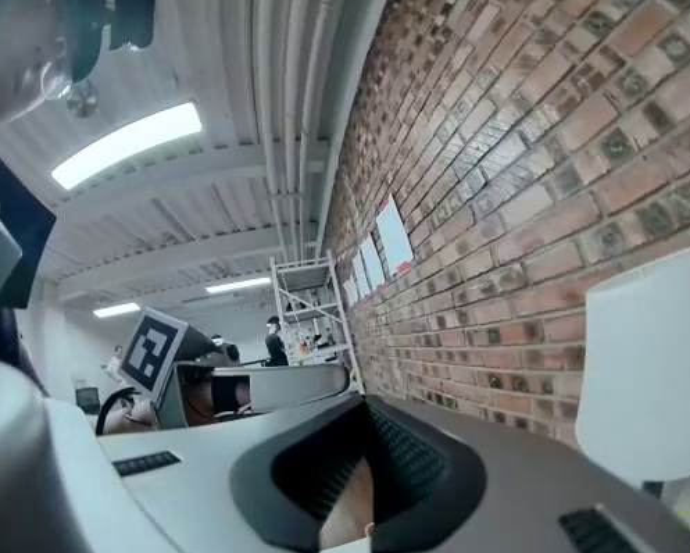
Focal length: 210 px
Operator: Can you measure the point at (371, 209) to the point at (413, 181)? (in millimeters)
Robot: Somewhere around 393 mm.
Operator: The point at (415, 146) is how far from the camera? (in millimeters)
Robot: Close to 602 mm.
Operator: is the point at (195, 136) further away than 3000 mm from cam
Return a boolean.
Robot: false
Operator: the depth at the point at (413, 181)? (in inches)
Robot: The depth is 25.7 in.
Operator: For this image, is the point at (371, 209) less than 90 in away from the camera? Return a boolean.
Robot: true
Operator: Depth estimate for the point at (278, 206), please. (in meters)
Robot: The depth is 2.125 m.
